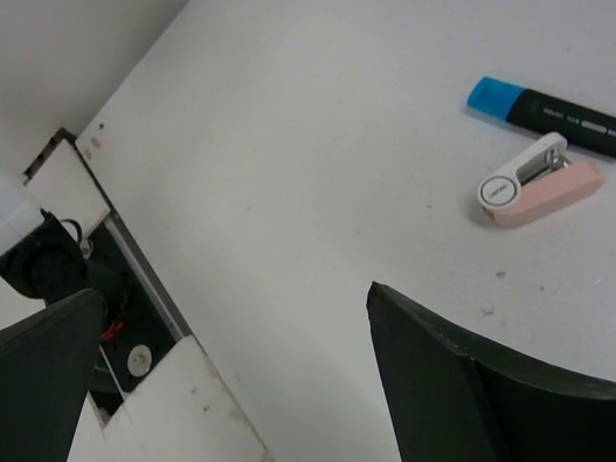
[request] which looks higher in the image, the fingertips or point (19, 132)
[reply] Point (19, 132)
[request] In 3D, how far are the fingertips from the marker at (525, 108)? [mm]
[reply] Roughly 274 millimetres
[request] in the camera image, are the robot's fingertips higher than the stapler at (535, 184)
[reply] No
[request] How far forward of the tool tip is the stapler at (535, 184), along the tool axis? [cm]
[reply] Roughly 12.6 centimetres
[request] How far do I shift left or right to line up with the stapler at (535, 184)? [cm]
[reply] Right: 18.3 centimetres
